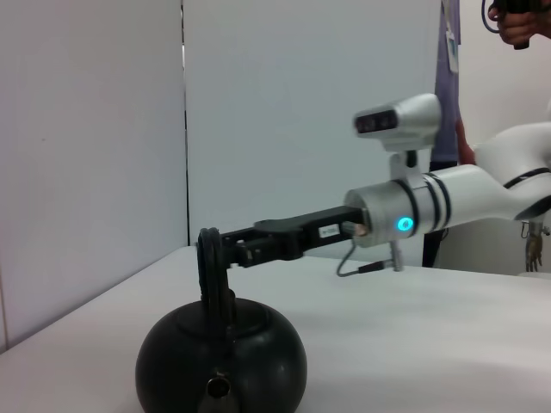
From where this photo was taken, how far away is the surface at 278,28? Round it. Maybe 0.82 m.
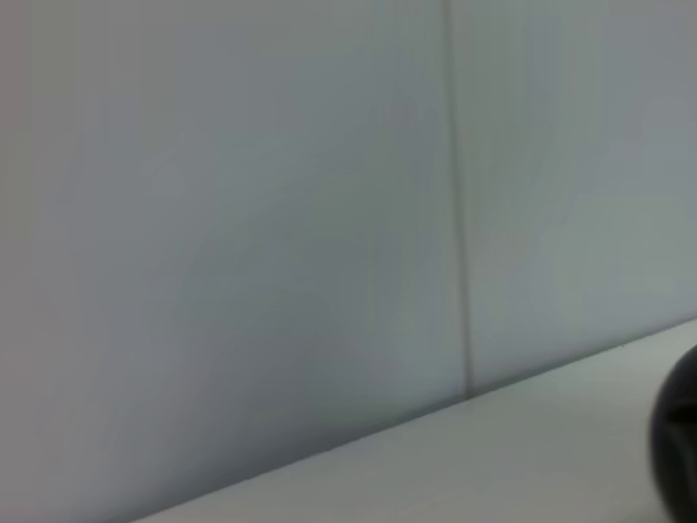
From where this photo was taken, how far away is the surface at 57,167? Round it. Maybe 0.44 m.
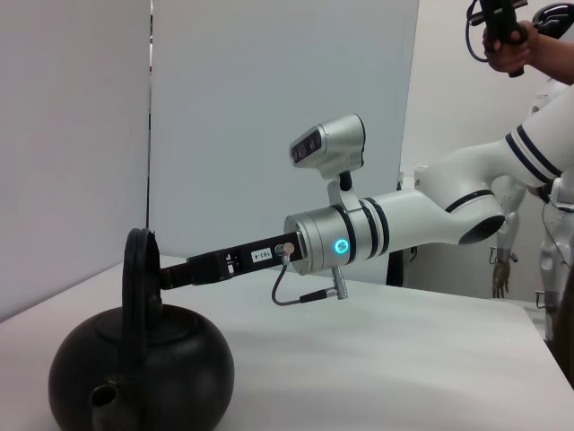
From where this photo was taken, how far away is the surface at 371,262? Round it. Maybe 0.84 m.
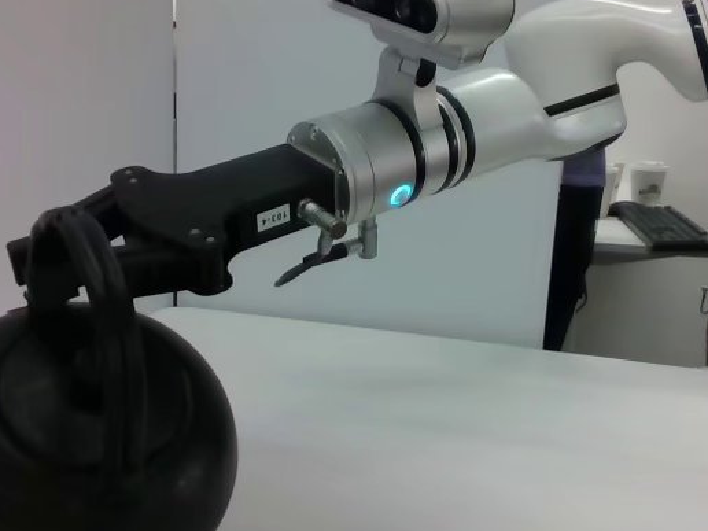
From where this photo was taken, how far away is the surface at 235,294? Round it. Maybe 0.91 m.
